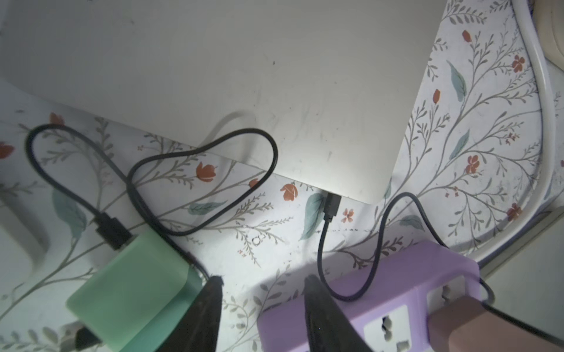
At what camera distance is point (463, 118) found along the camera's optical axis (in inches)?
5.84

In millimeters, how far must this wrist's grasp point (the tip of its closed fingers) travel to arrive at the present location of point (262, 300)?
43

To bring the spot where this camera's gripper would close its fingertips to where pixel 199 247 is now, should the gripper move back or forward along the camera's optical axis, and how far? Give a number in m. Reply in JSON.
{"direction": "forward", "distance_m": 0.021}

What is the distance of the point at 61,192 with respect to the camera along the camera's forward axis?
0.098 meters

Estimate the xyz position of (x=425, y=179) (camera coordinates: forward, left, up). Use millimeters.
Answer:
(147, -118, -4)

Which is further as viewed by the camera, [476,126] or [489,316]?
[476,126]

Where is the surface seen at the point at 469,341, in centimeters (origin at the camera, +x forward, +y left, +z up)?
(11.8, -12.1, -9.4)

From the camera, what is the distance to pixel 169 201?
0.360ft

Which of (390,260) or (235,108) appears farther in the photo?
(390,260)

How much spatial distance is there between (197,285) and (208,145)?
75 mm

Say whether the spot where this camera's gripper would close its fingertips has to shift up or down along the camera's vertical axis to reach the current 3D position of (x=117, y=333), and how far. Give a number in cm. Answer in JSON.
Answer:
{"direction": "down", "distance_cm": 1.8}

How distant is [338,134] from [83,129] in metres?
0.135

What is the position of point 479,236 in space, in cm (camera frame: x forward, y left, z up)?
(16.6, -17.8, -4.9)

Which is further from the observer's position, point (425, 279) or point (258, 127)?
point (425, 279)

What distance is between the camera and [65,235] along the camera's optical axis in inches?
3.98

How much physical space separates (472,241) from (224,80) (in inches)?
8.90

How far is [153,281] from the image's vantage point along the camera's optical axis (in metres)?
0.097

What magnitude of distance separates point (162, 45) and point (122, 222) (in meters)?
0.087

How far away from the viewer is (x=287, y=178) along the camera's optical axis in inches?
4.83

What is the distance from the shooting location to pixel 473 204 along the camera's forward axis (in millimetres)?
160

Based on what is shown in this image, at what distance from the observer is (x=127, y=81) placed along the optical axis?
9.2 centimetres

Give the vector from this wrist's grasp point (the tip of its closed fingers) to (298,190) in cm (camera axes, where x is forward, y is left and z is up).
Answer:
(3.0, -1.9, 4.1)

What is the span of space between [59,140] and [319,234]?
0.150 m

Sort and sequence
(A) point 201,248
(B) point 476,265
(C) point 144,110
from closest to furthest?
(C) point 144,110, (A) point 201,248, (B) point 476,265

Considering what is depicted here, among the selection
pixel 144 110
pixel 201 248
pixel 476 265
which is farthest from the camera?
pixel 476 265

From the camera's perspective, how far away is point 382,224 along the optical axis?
0.467 ft

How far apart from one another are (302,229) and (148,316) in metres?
0.091
